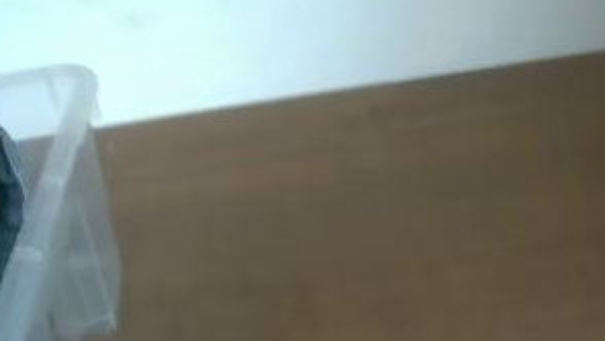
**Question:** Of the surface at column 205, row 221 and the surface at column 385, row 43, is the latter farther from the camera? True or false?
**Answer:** True

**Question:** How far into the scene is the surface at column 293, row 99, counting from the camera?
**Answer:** 64.1 cm

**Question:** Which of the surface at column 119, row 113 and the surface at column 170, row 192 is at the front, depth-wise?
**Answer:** The surface at column 170, row 192

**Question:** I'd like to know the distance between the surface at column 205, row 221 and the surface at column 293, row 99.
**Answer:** 20.1 cm

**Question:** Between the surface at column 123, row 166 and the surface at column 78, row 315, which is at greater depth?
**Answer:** The surface at column 123, row 166

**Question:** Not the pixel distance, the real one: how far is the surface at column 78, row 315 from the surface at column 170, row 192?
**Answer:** 16.1 cm

